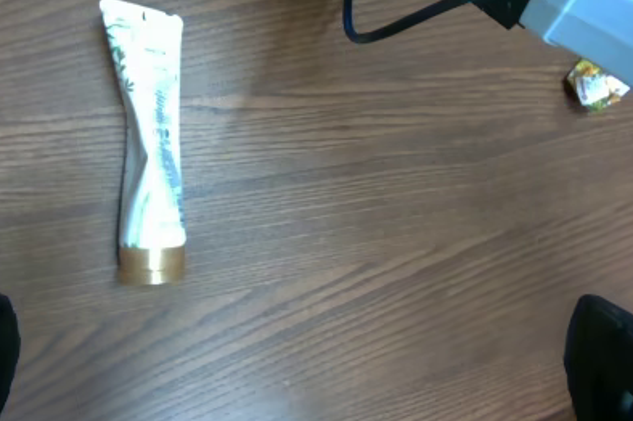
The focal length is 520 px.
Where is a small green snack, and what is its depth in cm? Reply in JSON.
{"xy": [600, 90], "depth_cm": 52.9}
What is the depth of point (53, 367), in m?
0.384
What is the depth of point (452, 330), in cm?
48.5
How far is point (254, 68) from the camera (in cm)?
45.9
